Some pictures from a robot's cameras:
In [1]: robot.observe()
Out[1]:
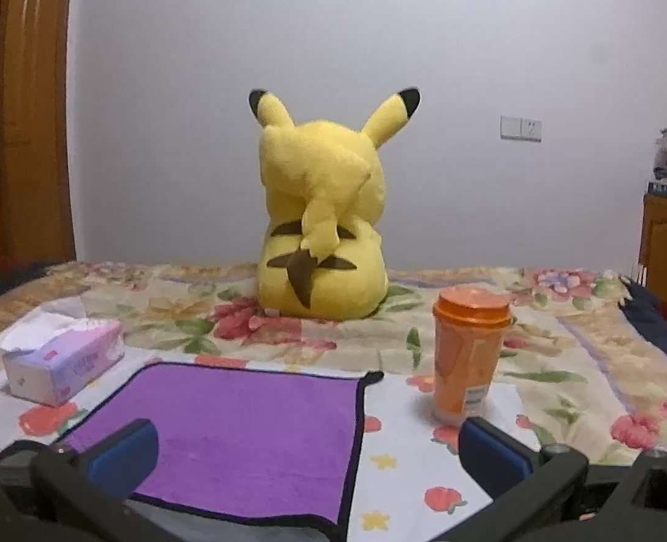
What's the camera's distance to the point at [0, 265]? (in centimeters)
89.5 centimeters
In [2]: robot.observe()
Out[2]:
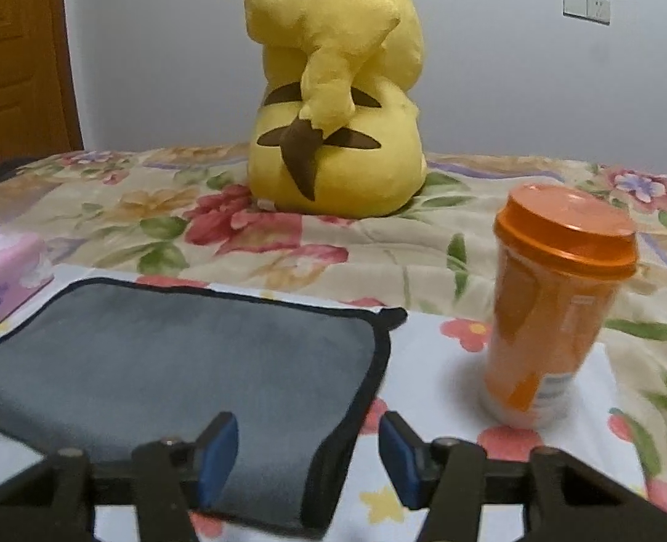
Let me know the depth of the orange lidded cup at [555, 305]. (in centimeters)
20.7 centimeters
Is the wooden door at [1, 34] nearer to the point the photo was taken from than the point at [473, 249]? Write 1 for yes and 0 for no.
0
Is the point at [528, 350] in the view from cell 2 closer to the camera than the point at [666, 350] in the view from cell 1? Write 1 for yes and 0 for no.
1
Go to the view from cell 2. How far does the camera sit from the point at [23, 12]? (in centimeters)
124.8 centimeters
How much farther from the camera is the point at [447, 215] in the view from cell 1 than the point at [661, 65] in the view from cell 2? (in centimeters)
59.9 centimeters
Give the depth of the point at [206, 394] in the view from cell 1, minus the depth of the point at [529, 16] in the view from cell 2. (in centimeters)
-72.8 centimeters
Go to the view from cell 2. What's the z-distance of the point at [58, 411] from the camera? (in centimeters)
23.1 centimeters
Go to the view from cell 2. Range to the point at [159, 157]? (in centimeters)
87.2 centimeters
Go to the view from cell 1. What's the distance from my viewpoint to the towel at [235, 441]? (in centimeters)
40.7 centimeters
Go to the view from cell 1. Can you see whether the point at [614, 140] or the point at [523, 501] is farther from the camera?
the point at [614, 140]
